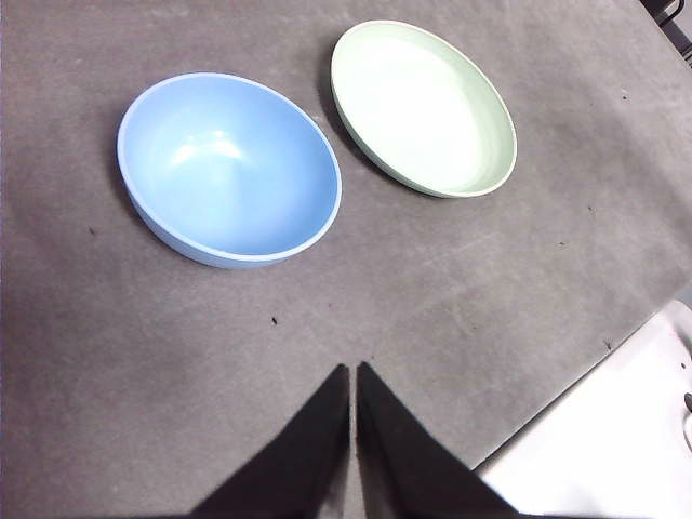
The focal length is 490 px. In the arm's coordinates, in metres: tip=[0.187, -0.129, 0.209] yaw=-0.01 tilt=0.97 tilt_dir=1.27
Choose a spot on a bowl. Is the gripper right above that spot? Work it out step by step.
Bowl: at (229, 170)
Spot straight below the gripper: (225, 482)
Offset right in the picture ≈ -0.027 m
Offset up in the picture ≈ 0.205 m
Picture right, in the arm's axes = (cos(yaw), sin(yaw)) = (cos(-0.01), sin(-0.01)) = (1.000, -0.010)
Picture up, in the arm's axes = (-sin(yaw), cos(yaw)) = (0.010, 1.000)
Move = offset right * picture right + offset up * picture up = -0.027 * (1.000, -0.010) + 0.205 * (0.010, 1.000) = (-0.025, 0.205) m
New position = tip + move = (0.187, -0.129) + (-0.025, 0.205) = (0.162, 0.076) m
Distance to move = sqrt((-0.025)^2 + 0.205^2) = 0.207 m
Lined up (within 0.02 m)? 0.207 >= 0.02, so no
